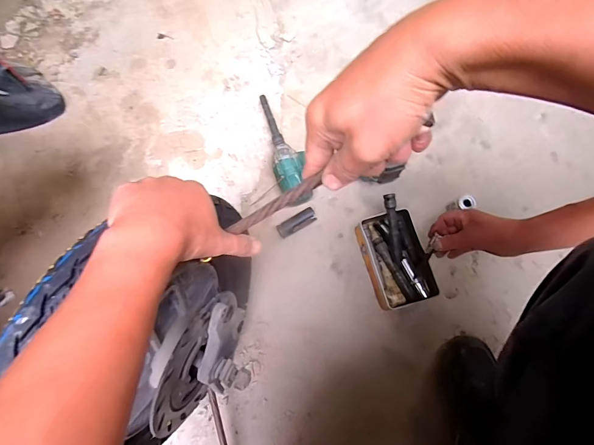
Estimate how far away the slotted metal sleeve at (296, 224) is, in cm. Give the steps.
Opposite edges: (278, 233), (315, 212)
True span ≈ 8.0 cm
Span in the image = √((315 - 278)² + (233 - 212)²) = 43 px
Focal length ≈ 350 px
Distance = focal length · true span / span in the image = 350 · 8.0 / 43 = 65.1 cm
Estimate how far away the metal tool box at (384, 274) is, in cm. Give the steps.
Opposite edges: (380, 213), (411, 304)
True span ≈ 17.5 cm
Span in the image = √((411 - 380)² + (304 - 213)²) = 96 px
Distance = focal length · true span / span in the image = 350 · 17.5 / 96 = 63.8 cm
